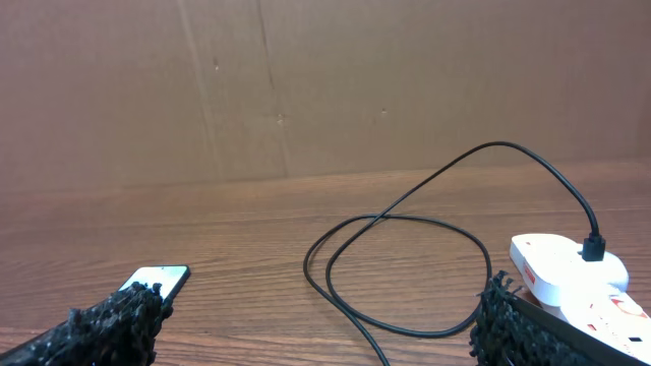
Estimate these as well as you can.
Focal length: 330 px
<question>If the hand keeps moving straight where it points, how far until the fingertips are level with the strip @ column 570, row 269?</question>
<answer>14.5 cm along the approach axis.</answer>
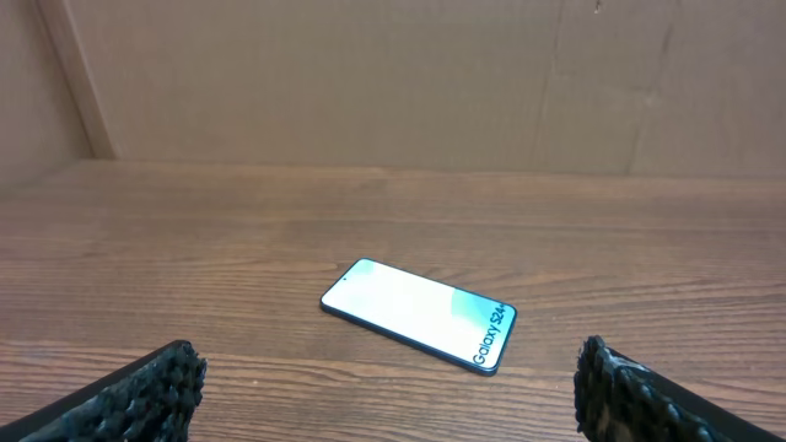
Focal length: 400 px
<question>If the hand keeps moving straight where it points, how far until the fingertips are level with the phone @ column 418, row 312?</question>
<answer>19.9 cm along the approach axis.</answer>
